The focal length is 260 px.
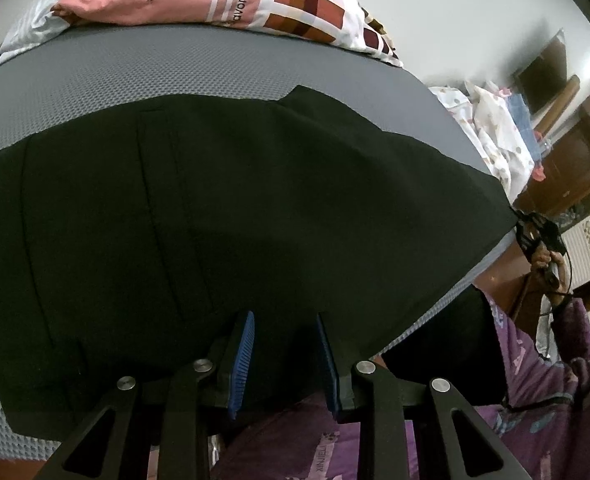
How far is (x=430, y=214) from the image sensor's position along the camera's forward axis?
8.48 inches

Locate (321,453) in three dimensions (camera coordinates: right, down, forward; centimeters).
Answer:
(1.7, 11.8, 10.5)

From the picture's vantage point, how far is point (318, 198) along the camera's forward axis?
6.55 inches

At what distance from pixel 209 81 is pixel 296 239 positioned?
0.196 meters

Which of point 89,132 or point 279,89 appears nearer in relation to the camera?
point 89,132

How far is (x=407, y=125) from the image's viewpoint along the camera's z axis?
36.9 centimetres

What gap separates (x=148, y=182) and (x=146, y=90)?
148 mm

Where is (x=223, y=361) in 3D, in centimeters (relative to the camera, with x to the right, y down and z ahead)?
(-2.3, 4.0, 7.5)

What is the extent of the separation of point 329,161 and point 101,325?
17.5 centimetres

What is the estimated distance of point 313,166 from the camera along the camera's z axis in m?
0.173

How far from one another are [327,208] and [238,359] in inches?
4.50

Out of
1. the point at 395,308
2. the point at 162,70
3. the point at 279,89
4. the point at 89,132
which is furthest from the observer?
the point at 279,89

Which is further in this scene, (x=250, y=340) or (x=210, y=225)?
(x=210, y=225)

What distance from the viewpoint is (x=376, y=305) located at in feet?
0.521

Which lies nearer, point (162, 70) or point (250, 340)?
point (250, 340)

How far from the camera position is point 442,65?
751 mm

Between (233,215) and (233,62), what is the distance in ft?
0.792

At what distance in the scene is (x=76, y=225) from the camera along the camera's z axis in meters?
0.085

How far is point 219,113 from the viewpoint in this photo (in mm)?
144

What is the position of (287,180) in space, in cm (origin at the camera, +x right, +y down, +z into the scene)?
(-0.5, -3.7, 15.8)

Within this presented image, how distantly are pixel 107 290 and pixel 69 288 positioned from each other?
0.020m

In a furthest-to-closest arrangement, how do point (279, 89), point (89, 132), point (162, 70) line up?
point (279, 89) → point (162, 70) → point (89, 132)

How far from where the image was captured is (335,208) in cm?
17.0
